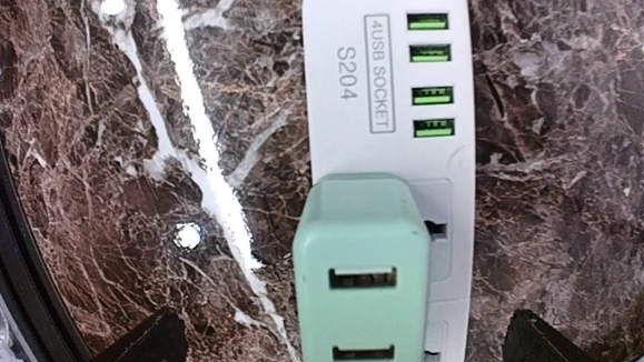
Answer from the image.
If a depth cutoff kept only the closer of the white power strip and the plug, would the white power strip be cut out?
yes
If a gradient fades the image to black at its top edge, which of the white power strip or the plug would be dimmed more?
the white power strip
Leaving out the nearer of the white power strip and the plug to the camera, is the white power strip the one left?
yes
